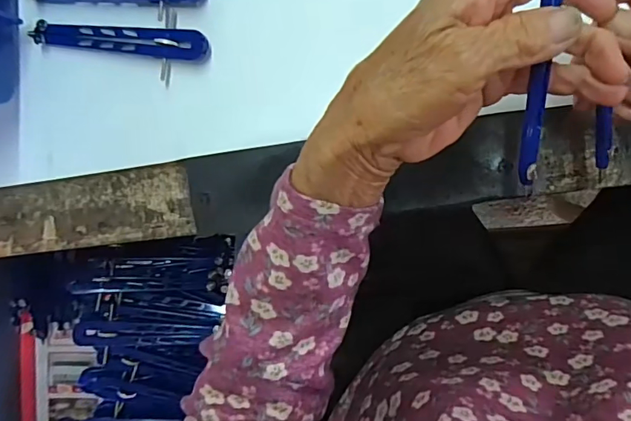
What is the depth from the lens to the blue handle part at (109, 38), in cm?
31.3
